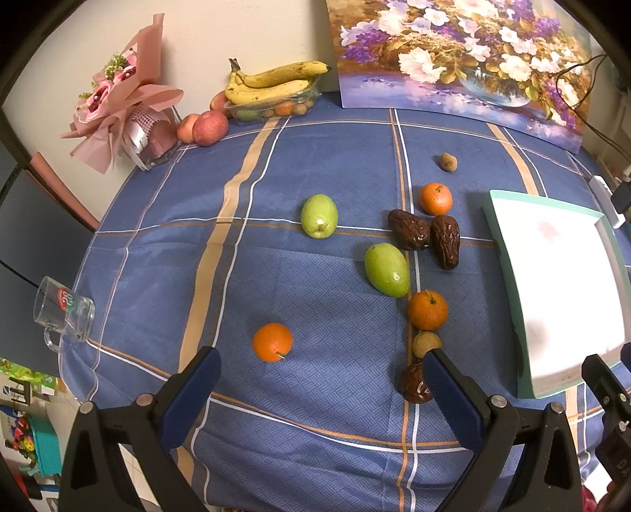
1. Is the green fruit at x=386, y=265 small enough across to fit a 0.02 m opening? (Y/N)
N
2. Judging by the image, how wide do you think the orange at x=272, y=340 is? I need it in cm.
Approximately 3.1 cm.
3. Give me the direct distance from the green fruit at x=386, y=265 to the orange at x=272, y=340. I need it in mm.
About 113 mm, straight-line.
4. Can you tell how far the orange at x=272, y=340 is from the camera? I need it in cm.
Roughly 18.9 cm.
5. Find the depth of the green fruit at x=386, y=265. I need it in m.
Somewhere near 0.199 m.
